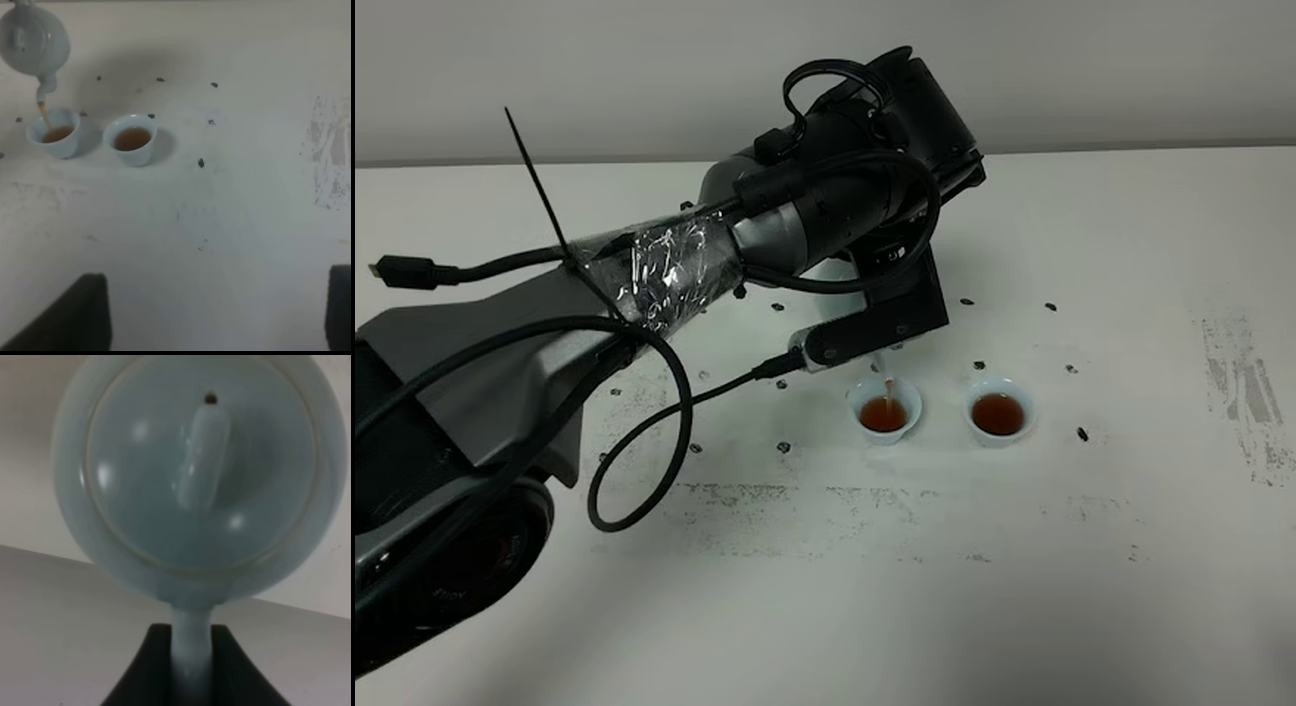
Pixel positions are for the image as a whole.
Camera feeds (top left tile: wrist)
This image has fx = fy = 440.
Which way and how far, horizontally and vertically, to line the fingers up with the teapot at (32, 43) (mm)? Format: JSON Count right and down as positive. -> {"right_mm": -151, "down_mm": -25}
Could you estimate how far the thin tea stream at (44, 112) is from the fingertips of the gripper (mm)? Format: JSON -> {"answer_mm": 415}
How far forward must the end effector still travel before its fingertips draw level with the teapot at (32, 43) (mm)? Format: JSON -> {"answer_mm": 350}
